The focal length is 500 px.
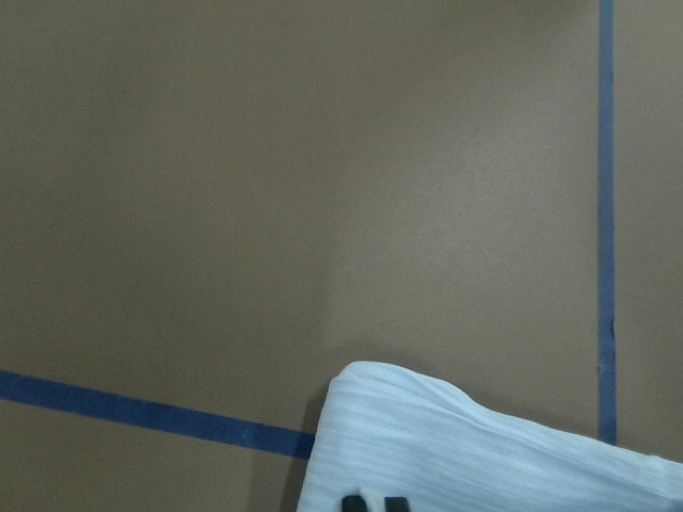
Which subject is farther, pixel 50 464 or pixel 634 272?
pixel 634 272

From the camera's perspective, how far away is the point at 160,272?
20.7 cm

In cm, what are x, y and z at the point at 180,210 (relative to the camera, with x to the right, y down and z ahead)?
(-7.0, -2.1, 21.7)

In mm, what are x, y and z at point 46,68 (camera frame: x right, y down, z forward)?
(-133, -86, 222)

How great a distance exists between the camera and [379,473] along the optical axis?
0.193m

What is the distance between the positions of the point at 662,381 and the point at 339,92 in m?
0.215

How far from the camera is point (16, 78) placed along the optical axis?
21.8cm

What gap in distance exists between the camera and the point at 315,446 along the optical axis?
0.640 ft

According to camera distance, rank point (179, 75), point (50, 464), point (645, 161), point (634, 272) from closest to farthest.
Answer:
1. point (50, 464)
2. point (179, 75)
3. point (634, 272)
4. point (645, 161)

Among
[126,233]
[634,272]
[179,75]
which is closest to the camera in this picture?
[126,233]

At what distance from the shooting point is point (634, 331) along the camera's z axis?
0.812 ft

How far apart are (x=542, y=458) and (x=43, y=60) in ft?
0.914

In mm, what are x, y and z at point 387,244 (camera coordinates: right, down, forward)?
(22, -7, 233)

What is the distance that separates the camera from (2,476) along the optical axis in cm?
17.4

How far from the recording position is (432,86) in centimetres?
26.7

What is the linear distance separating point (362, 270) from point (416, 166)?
0.063 metres

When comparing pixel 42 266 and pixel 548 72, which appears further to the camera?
pixel 548 72

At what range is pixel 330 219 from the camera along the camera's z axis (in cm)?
23.1

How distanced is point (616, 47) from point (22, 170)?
1.089ft

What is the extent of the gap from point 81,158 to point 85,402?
103 mm

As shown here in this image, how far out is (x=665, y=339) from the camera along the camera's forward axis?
0.250 metres

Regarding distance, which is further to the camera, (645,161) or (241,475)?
(645,161)
